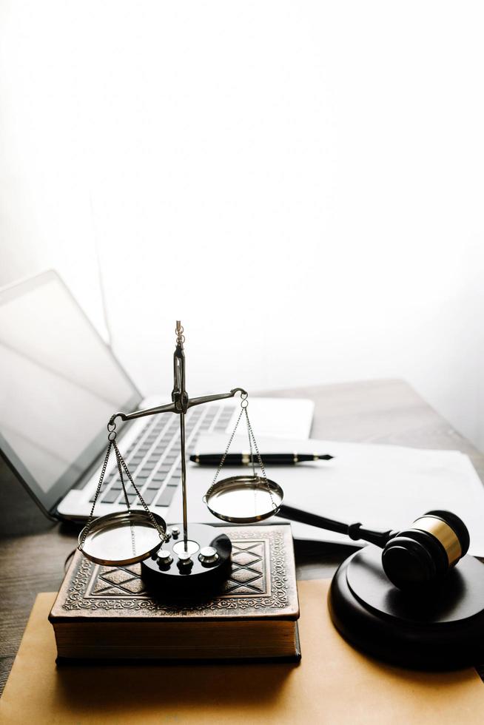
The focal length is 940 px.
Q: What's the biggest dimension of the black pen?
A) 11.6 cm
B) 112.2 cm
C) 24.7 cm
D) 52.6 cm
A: A) 11.6 cm
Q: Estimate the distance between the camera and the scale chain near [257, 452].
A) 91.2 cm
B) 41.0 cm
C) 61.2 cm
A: C) 61.2 cm
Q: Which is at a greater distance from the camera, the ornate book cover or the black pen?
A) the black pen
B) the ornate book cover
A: A) the black pen
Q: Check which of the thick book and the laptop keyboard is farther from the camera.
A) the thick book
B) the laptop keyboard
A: B) the laptop keyboard
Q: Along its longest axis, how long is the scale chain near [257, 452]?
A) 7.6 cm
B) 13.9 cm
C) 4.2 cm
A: A) 7.6 cm
